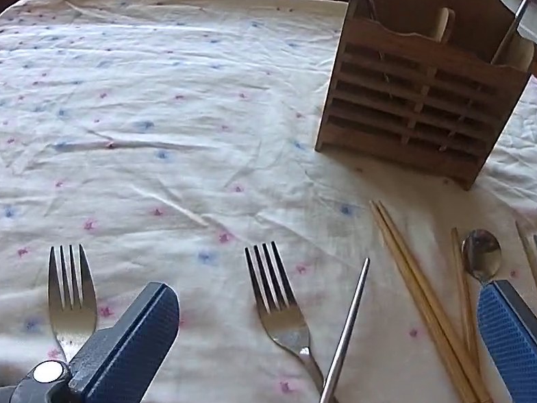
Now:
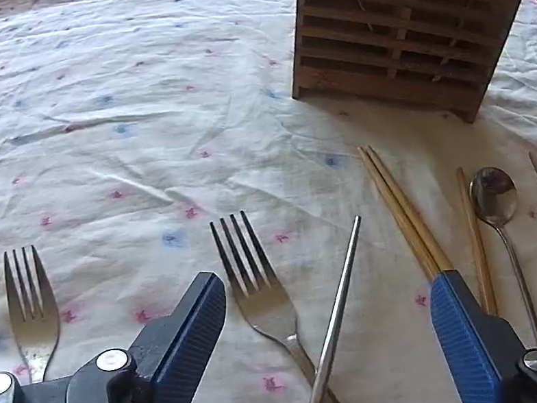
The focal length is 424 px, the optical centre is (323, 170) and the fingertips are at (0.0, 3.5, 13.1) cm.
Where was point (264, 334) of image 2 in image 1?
[282, 346]
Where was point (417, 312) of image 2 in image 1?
[409, 342]
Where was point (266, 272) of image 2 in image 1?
[287, 295]
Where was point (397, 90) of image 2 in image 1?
[407, 155]
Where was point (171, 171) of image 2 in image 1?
[207, 200]
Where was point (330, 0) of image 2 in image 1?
[362, 70]
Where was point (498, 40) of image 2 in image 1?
[500, 120]
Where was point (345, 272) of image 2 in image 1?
[354, 303]
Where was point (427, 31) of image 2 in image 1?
[440, 107]
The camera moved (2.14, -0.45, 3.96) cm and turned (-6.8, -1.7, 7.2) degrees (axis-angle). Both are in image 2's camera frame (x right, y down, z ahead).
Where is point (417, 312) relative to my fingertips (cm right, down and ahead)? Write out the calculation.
Same point in image 1: (409, 342)
Lens distortion: too large to triangulate
Depth ≈ 19.5 cm
Right of the camera ≈ 4.6 cm
Down from the camera ≈ 6.9 cm
Offset = (right, down, depth) - fingertips = (4.6, 6.9, 19.5) - (0.0, 3.5, 13.1) = (4.6, 3.4, 6.4) cm
Between the fingers? no
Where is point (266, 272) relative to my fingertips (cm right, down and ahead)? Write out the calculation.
Same point in image 1: (287, 295)
Lens distortion: small
With the camera's turn undone = (287, 295) rotated by (6.8, 1.7, -7.2) degrees = (313, 244)
Disparity in x = 313 - 266 = 47 px
Pixels from centre = 313 - 323 = -10 px
Depth = (focal length · move right - pixels from centre · move ahead) / disparity = (424 · 2.14 - (-10) · 3.96) / 47 = (907.36 - (-39.6)) / 47 = 946.96 / 47 = 20.1 cm
Right of the camera ≈ -2.8 cm
Down from the camera ≈ 5.0 cm
Offset = (right, down, depth) - fingertips = (-2.8, 5.0, 20.1) - (0.0, 3.5, 13.1) = (-2.8, 1.5, 7.0) cm
Between the fingers? no
